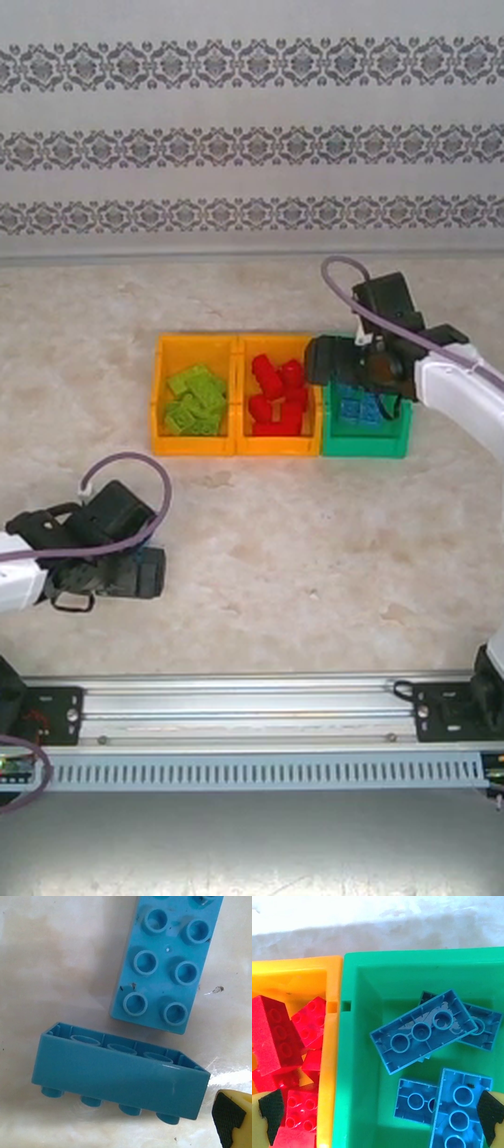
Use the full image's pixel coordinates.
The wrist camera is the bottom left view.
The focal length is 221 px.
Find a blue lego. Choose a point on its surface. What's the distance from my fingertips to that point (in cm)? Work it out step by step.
Where the fingertips would meet: pixel (103, 1099), depth ≈ 9.4 cm
Blue lego: pixel (120, 1075), depth ≈ 7.9 cm
Ahead = object depth - fingertip depth = 7.9 - 9.4 = -1.5 cm
Right of the fingertips ≈ 0.6 cm
Down from the fingertips ≈ -1.4 cm
Total distance = sqrt(ahead^2 + right^2 + down^2) = sqrt((-1.5)^2 + 0.6^2 + (-1.4)^2) = 2.1 cm
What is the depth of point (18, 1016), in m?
0.107
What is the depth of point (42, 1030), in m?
0.109
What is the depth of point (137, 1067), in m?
0.079
